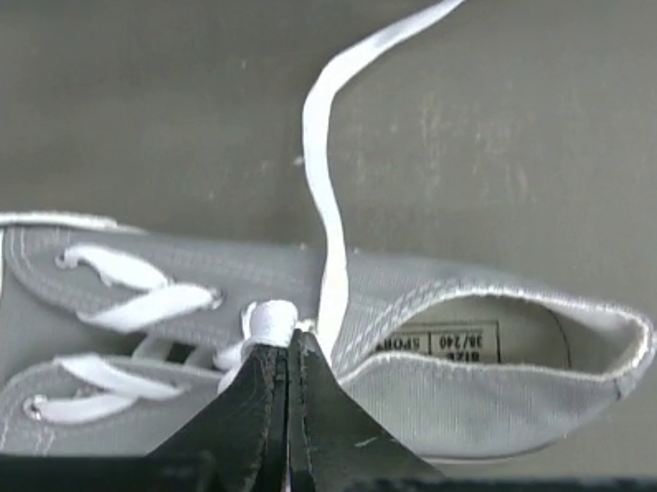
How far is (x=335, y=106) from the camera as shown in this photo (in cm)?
26.2

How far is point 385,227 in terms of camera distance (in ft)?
0.840

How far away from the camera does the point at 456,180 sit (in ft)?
0.858

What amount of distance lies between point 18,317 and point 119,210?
0.067 meters

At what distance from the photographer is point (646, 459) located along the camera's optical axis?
0.249 meters

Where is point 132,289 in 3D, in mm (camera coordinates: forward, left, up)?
(192, 59, -13)

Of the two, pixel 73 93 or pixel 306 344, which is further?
pixel 73 93

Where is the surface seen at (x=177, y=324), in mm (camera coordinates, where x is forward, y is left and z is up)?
(186, 44, -23)

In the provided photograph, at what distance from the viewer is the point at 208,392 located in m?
0.198

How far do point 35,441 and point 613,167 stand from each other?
239mm

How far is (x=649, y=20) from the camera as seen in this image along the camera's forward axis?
278 millimetres

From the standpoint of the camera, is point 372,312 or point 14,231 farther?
point 14,231

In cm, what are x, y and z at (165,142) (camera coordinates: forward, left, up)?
(25.5, 6.5, 4.1)

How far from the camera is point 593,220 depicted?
0.263m

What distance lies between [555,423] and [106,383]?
0.459 ft

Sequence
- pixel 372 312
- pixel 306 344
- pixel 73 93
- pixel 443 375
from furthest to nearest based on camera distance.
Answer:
pixel 73 93 > pixel 443 375 > pixel 372 312 > pixel 306 344

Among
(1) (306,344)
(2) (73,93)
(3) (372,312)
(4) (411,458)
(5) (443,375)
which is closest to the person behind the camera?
(4) (411,458)

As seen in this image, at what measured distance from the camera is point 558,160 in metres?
0.266

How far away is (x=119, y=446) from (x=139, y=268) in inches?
2.45

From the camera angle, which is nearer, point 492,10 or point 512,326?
point 512,326

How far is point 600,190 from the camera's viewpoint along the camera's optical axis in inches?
10.44

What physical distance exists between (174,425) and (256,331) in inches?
2.24
